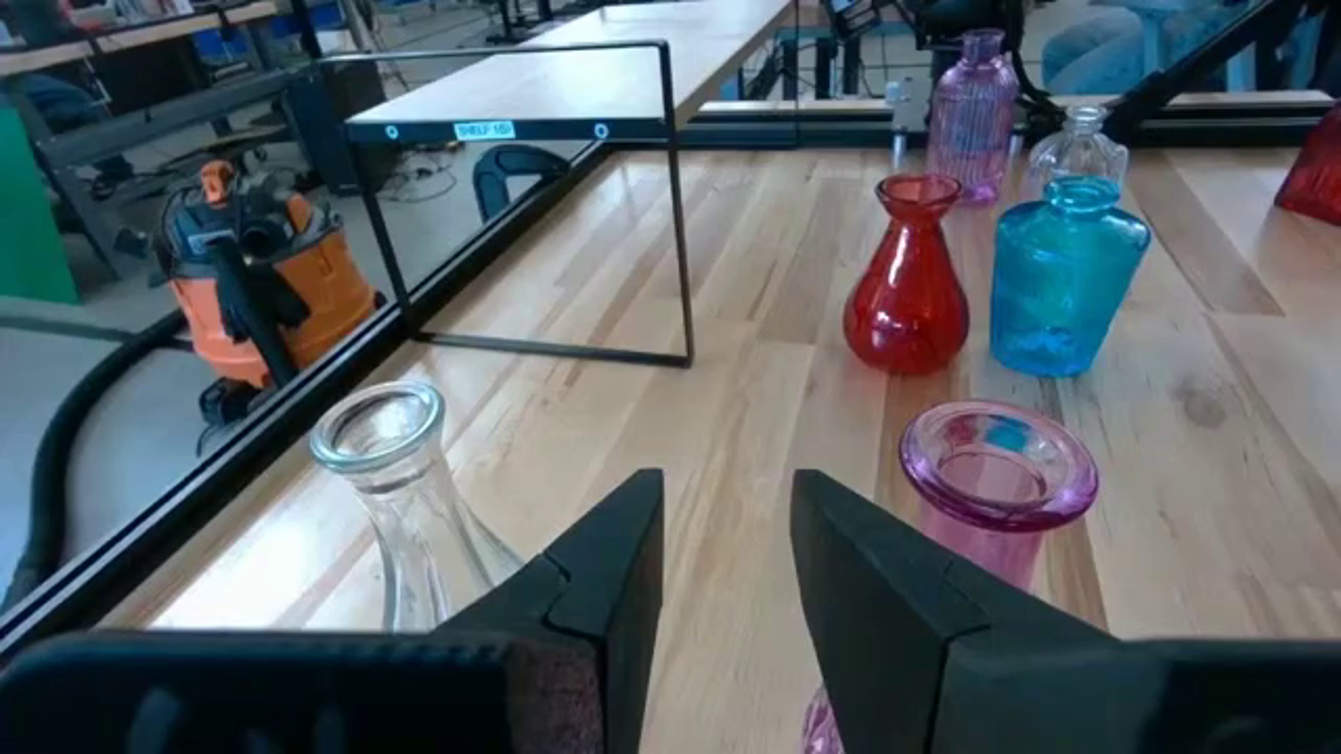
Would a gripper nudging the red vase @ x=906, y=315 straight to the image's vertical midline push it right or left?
left
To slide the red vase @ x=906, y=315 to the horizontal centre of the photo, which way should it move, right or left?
left
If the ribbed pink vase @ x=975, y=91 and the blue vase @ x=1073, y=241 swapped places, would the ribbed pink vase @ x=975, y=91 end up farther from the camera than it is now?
no
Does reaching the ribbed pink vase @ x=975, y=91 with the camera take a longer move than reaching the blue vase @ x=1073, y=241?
yes
